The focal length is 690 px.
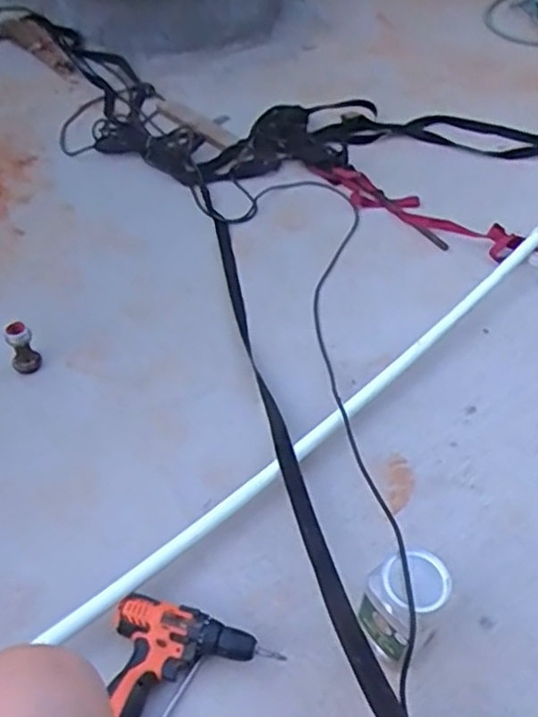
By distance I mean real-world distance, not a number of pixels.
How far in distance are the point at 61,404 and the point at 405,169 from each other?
0.945 m

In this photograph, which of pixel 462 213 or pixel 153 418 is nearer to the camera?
pixel 153 418

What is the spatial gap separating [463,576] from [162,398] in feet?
1.739

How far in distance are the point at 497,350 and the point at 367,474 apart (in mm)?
370

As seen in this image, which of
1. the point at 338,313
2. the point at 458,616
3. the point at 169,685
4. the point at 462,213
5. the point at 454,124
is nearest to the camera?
the point at 169,685

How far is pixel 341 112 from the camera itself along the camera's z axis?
1.763 metres

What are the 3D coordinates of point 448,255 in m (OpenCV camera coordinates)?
(0.366, -0.209, 1.406)

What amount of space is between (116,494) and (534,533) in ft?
2.037

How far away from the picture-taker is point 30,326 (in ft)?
3.729

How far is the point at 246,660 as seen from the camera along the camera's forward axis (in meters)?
0.834

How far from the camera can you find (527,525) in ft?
3.317

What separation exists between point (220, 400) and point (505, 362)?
50.7 centimetres

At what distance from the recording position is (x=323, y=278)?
1.363 meters

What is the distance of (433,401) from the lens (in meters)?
1.137

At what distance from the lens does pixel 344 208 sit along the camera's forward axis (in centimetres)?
150.9

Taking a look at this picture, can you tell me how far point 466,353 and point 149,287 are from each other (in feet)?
1.864

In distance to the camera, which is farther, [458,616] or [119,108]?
[119,108]

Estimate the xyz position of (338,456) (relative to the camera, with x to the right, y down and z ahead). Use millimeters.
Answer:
(106, 150, 1048)

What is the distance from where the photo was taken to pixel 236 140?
5.534ft

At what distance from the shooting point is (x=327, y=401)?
1.108 metres

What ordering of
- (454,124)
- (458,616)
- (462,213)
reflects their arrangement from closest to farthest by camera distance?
1. (458,616)
2. (462,213)
3. (454,124)

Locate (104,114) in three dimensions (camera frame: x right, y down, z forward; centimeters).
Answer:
(-41.5, -61.5, 174.7)

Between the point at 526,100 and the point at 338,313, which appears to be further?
the point at 526,100
